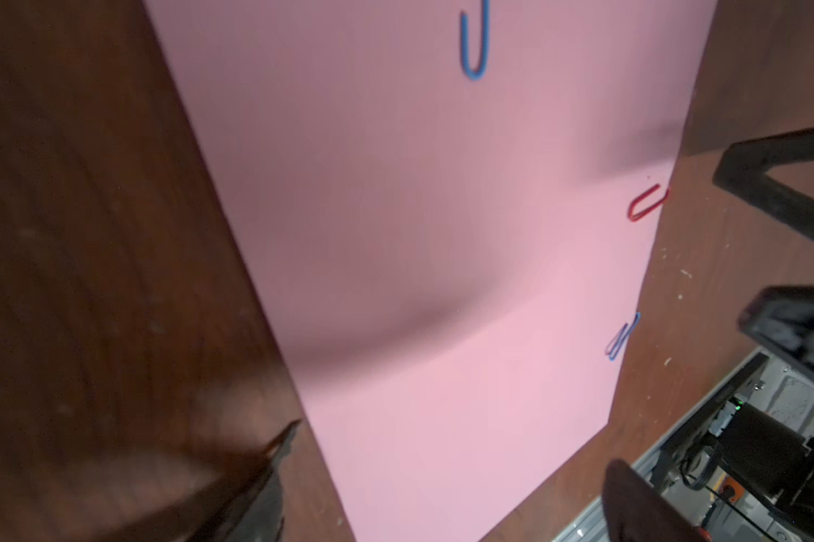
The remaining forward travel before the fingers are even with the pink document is 2.2 cm.
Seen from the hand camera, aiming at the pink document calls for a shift up.
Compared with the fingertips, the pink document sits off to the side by 0.5 cm to the left.
